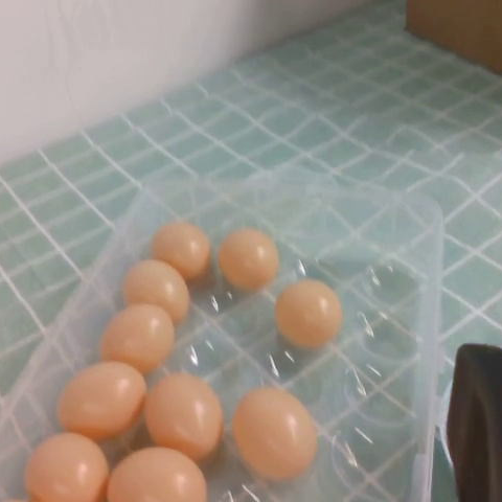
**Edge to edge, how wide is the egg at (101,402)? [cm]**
about 4.6cm

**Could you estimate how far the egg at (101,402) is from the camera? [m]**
about 0.366m

